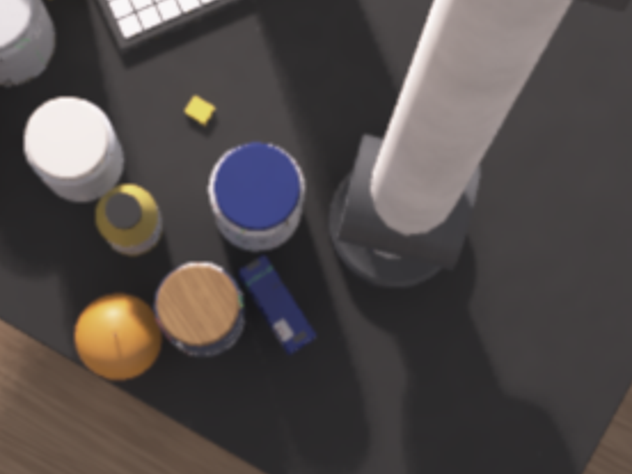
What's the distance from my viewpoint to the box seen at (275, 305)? 1.45 m
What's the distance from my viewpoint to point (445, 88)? 1.01 m
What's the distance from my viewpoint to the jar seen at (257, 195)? 1.39 m
